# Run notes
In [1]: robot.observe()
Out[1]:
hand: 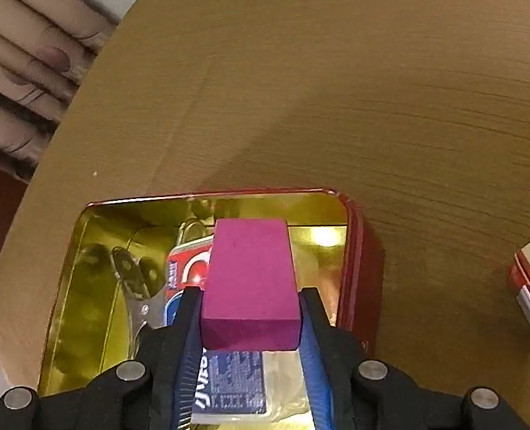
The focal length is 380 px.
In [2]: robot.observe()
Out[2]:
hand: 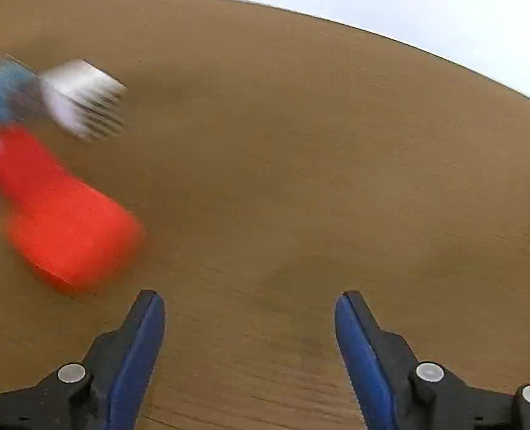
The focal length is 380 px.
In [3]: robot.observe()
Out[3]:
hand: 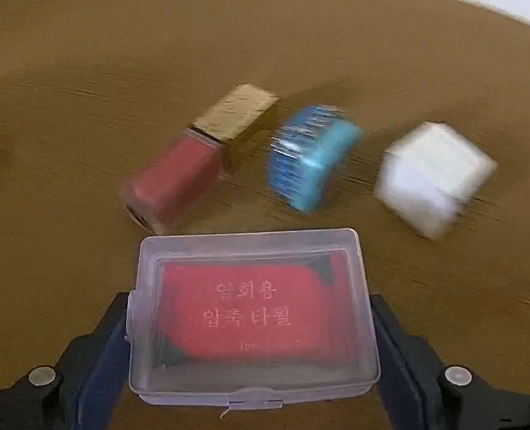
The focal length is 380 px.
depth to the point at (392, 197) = 15 cm
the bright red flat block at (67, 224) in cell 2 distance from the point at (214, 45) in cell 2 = 21 cm
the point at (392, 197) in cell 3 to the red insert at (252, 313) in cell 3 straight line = 8 cm
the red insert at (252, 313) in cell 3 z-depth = 10 cm
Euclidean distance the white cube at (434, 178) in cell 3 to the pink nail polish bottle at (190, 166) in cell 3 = 9 cm
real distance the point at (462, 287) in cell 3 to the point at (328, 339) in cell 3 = 7 cm
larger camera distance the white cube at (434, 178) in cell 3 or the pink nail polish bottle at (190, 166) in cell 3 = the pink nail polish bottle
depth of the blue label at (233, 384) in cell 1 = 14 cm
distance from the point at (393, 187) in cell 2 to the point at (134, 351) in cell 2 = 18 cm
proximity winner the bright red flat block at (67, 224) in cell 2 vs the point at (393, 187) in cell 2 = the bright red flat block at (67, 224) in cell 2
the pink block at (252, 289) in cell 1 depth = 12 cm
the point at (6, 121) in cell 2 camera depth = 19 cm
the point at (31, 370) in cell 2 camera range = 12 cm
